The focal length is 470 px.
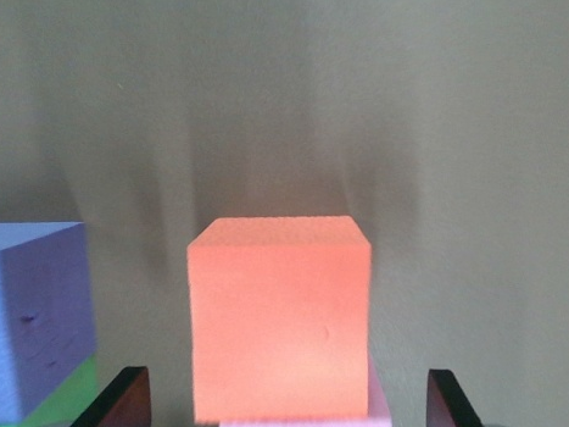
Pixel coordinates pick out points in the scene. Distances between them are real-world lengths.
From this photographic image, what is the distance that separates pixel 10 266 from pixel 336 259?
111mm

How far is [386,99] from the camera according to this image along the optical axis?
203mm

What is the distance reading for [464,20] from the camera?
7.77 inches

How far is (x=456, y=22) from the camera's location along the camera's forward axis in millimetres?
198

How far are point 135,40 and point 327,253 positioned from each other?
132 mm

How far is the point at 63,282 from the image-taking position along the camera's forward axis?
0.198m

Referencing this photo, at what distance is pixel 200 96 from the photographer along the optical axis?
0.678ft

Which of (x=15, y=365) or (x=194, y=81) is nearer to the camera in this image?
(x=15, y=365)

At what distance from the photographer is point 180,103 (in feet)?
0.680

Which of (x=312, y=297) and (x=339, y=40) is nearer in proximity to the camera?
(x=312, y=297)

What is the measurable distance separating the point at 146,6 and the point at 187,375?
16.5 cm

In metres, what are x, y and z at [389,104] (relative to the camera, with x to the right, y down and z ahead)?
(0.046, -0.048, 0.204)

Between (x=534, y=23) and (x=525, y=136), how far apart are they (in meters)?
0.048

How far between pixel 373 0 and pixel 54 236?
0.162 m

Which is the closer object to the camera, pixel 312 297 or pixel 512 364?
pixel 312 297

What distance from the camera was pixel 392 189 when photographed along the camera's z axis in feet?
0.684

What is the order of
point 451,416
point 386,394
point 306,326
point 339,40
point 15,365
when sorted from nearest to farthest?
point 451,416
point 306,326
point 15,365
point 339,40
point 386,394

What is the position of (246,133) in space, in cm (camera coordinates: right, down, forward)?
(-1.6, -3.5, 20.8)

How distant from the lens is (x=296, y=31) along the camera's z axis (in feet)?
0.660

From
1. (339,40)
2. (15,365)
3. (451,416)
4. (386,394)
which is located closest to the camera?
(451,416)

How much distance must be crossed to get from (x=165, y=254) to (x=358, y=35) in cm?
12.8

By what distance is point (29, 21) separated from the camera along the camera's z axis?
20.5 cm

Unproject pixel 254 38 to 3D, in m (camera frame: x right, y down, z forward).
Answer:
(-0.013, -0.074, 0.202)
